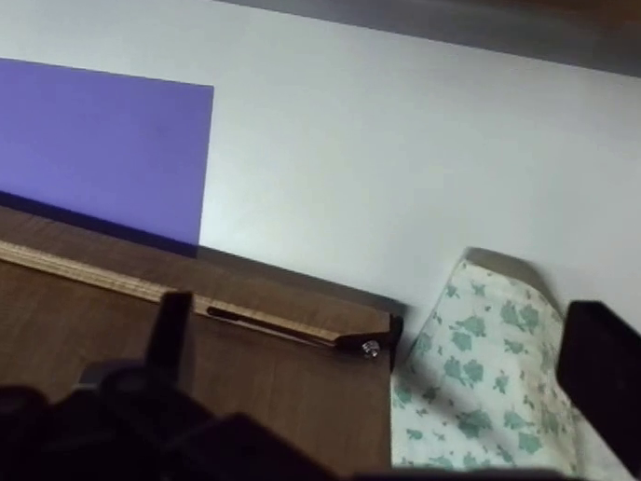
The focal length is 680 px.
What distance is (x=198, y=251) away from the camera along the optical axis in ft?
1.535

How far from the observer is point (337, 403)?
40.5 centimetres

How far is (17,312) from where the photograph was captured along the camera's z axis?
389 mm

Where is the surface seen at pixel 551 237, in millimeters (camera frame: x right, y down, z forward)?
(153, -2, 476)

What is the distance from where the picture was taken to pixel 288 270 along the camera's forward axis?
472 millimetres

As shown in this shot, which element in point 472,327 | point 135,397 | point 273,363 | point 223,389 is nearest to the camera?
point 135,397

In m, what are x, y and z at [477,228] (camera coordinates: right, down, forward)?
(0.104, -0.008, 0.472)

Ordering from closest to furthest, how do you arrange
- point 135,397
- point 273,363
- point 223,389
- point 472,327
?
point 135,397, point 223,389, point 273,363, point 472,327

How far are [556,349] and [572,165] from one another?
12.0cm

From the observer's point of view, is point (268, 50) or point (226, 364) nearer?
point (226, 364)

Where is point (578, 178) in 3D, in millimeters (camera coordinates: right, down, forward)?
(168, -41, 469)

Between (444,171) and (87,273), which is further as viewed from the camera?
(444,171)

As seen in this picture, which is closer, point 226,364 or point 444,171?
point 226,364

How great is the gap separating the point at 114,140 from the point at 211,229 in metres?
0.089

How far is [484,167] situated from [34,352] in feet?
0.998

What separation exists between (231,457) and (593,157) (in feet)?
1.411

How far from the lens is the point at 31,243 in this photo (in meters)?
0.422

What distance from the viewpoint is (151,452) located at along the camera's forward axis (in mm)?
97

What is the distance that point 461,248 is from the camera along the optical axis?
47.4 cm

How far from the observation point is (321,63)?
0.446 metres

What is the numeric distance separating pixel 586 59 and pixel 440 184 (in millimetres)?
118

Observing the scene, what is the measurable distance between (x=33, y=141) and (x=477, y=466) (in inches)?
14.54

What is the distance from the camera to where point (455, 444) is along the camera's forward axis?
468 millimetres
